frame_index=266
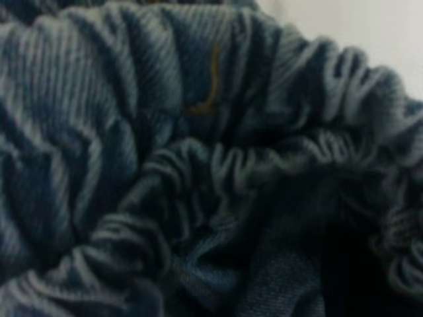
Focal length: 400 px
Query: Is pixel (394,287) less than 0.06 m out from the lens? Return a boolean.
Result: False
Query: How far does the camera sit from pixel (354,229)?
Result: 0.118 m
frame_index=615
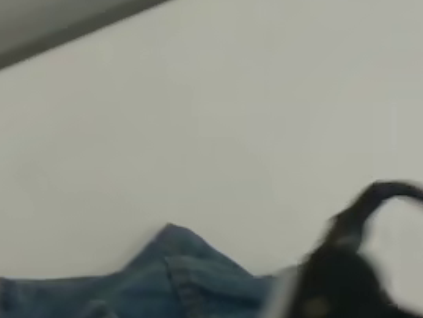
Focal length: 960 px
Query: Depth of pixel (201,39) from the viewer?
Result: 0.523 m
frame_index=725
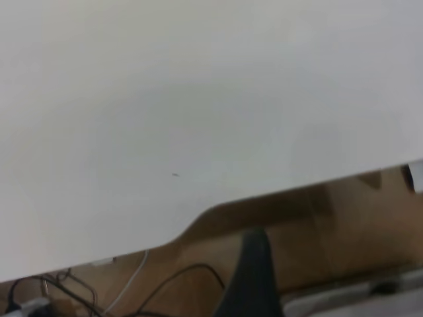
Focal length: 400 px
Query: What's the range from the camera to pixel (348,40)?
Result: 0.407 m
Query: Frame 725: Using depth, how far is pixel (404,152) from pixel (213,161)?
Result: 0.176 m
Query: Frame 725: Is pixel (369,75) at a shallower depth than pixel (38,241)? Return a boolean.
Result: False
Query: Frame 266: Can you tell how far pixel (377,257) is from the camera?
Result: 0.110 m
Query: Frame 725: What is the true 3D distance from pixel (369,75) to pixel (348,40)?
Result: 0.042 m
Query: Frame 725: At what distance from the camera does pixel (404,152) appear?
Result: 0.377 m
